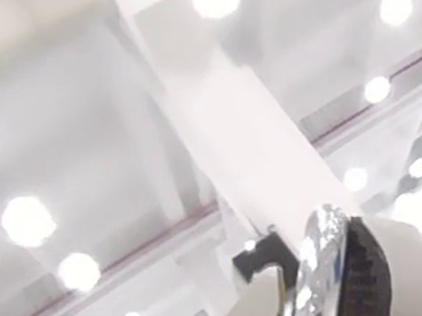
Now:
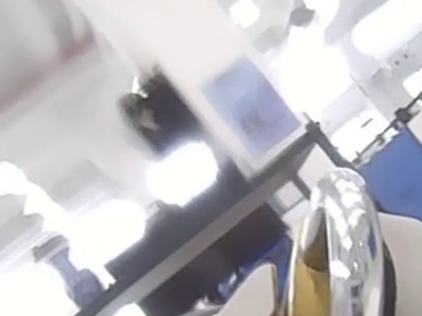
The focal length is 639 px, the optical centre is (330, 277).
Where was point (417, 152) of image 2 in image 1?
out of view
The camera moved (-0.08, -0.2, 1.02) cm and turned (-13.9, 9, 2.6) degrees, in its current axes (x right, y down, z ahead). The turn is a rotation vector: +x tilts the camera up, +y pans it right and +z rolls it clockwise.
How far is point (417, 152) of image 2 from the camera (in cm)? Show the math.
Same point in image 1: out of view, so can't triangulate
Estimated depth ≈ 429.8 cm
